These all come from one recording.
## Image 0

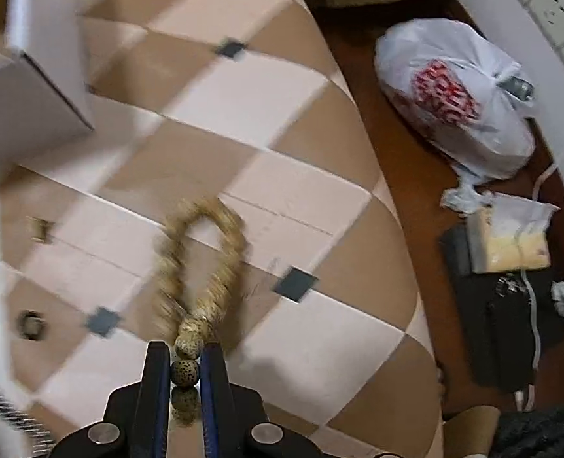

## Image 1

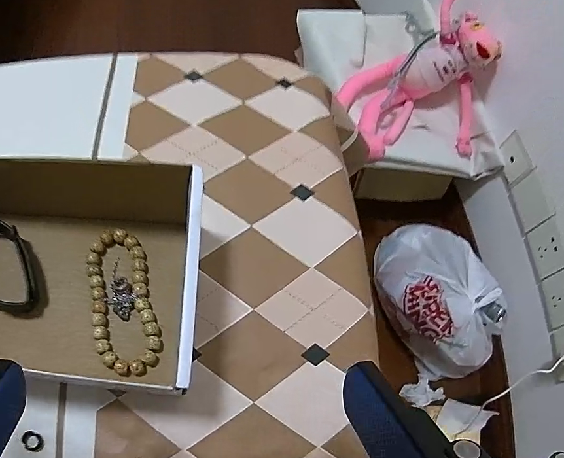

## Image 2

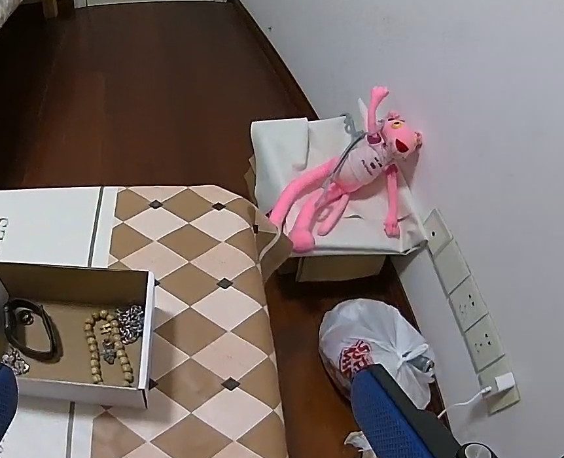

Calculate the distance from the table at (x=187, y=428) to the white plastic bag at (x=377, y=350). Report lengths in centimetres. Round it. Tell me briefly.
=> I'd say 50 cm.
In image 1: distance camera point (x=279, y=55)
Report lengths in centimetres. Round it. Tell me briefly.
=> About 107 cm from the camera.
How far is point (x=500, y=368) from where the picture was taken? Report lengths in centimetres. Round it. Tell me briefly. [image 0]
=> Estimated at 57 cm.
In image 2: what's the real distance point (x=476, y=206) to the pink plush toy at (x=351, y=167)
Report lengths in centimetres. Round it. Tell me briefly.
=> Roughly 32 cm in a straight line.
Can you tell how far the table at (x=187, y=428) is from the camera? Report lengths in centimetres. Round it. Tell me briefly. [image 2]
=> Estimated at 35 cm.
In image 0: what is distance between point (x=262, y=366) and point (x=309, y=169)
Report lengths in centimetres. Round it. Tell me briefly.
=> About 9 cm, straight-line.
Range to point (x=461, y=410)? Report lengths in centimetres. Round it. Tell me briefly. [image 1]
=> 61 cm or so.
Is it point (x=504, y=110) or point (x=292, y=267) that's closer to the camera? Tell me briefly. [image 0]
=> That would be point (x=292, y=267).
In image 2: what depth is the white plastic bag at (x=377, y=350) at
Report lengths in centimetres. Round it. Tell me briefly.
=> The camera is 76 cm from the white plastic bag at (x=377, y=350).
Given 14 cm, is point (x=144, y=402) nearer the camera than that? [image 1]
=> No
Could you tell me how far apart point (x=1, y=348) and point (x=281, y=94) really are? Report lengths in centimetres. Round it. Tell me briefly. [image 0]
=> Approximately 18 cm.
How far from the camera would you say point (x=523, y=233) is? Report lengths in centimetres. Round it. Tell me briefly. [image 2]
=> Roughly 63 cm.
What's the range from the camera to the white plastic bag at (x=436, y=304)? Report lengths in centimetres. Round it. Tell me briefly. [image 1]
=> Looks like 60 cm.
